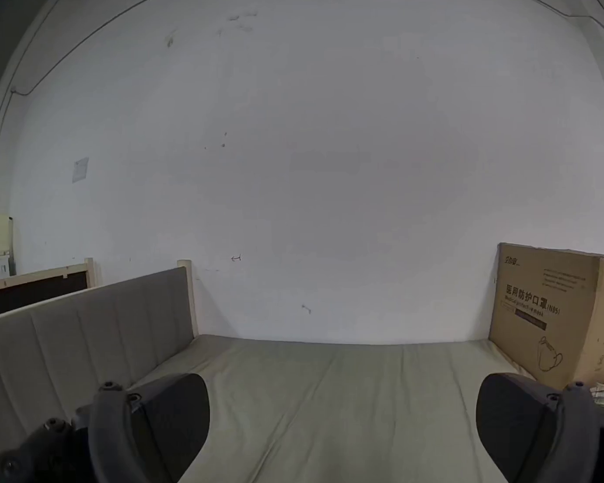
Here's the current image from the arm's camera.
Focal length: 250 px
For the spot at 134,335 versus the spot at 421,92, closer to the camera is the spot at 134,335.
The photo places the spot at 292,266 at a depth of 1108 mm.
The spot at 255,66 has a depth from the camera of 1105 mm.
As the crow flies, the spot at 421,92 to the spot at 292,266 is 1031 mm.
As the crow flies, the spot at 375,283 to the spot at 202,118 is 1202 mm.
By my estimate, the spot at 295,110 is 1078 mm from the camera.
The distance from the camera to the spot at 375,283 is 1045 mm.
